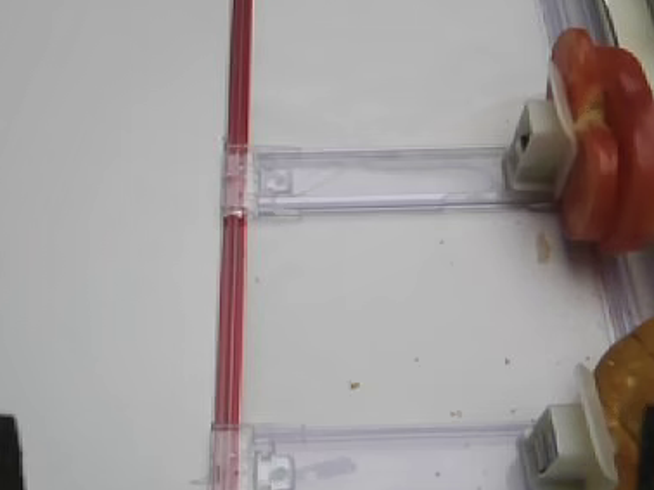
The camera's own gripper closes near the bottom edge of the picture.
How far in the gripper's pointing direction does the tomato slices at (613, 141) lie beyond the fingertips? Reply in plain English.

Along the gripper's pointing direction, the tomato slices at (613, 141) lie ahead of the fingertips by 0.227 m.

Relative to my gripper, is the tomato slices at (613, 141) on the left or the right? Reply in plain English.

Measured against the claw, the tomato slices at (613, 141) lie right.

